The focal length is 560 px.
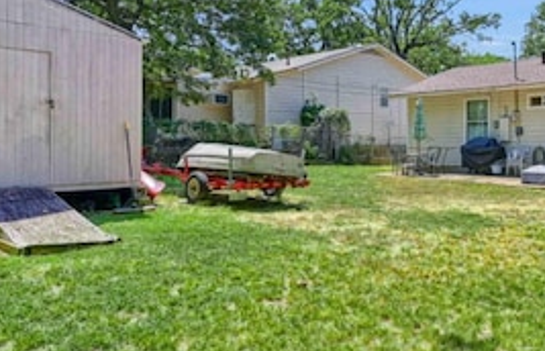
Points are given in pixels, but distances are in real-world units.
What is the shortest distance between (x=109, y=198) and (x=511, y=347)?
8.06 m

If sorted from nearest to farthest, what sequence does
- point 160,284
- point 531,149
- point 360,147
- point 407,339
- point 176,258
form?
point 407,339
point 160,284
point 176,258
point 531,149
point 360,147

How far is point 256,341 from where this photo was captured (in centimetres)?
396

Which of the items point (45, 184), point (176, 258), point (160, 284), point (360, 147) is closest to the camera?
point (160, 284)

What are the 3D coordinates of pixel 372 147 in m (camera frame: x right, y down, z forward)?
(4.05, -1.10, 22.24)

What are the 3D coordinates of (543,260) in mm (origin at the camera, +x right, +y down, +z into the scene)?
(2885, 929, 5608)

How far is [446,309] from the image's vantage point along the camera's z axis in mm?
4317

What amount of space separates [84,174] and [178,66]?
9.63 metres

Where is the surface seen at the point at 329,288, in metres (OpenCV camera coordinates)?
(0.53, 0.97, 5.02)

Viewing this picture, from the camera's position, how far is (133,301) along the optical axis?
497 centimetres

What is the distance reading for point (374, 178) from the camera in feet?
50.2

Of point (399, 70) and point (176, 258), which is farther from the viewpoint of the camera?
point (399, 70)

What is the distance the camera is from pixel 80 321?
4.57m

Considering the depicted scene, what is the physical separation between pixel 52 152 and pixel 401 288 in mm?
6355

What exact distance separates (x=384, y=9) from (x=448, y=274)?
1274 inches

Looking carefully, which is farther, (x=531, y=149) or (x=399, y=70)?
(x=399, y=70)

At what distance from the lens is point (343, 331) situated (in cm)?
402

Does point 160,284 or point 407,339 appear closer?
point 407,339

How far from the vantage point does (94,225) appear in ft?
27.8

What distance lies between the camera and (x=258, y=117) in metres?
24.9

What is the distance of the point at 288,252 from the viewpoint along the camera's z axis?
21.3 ft

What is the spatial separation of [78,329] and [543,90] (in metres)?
13.3

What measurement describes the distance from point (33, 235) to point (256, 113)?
18.3 metres
